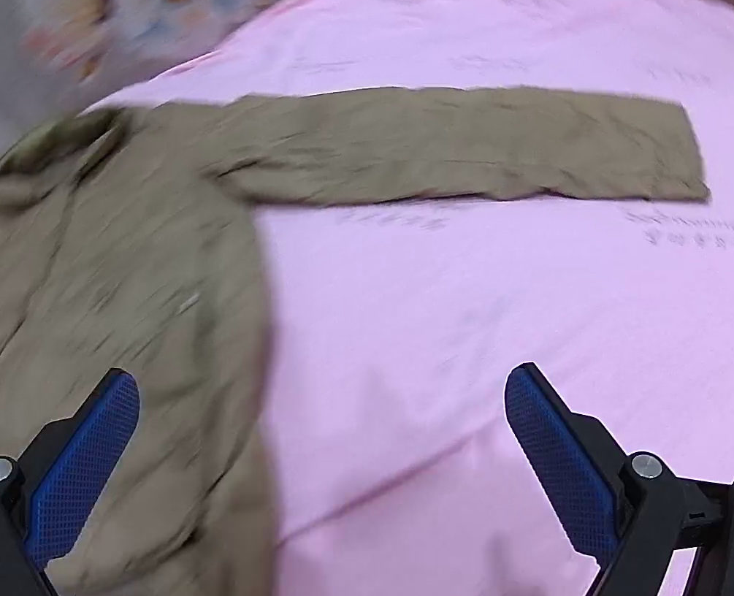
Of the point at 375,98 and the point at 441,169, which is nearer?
the point at 441,169

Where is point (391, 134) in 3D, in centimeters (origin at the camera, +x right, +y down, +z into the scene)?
(2.1, -13.0, 34.7)

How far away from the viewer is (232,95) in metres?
0.492

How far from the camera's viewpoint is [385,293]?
0.262 meters

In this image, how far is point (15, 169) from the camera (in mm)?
469

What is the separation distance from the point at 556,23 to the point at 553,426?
0.545m

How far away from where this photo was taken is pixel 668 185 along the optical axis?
25.1cm

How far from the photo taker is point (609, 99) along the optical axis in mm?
315

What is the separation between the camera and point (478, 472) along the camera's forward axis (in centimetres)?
18.5

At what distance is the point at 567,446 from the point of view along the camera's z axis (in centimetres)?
8.3

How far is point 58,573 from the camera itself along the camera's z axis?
0.519 ft

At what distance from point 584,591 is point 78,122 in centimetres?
64.8

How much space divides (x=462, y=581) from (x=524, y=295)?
147 millimetres

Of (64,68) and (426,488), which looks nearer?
(426,488)

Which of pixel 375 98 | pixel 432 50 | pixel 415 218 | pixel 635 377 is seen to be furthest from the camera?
pixel 432 50

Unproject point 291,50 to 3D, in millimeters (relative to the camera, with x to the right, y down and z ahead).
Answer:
(-97, -330, 536)

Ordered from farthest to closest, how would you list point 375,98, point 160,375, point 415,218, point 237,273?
point 375,98
point 415,218
point 237,273
point 160,375

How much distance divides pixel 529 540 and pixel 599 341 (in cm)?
10.2

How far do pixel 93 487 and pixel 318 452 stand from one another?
139 millimetres

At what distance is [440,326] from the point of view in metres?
0.238

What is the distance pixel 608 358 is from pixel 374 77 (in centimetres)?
37.2

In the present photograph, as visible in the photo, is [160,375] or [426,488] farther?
[160,375]

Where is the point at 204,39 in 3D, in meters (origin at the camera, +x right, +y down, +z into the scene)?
(-0.257, -0.413, 0.607)
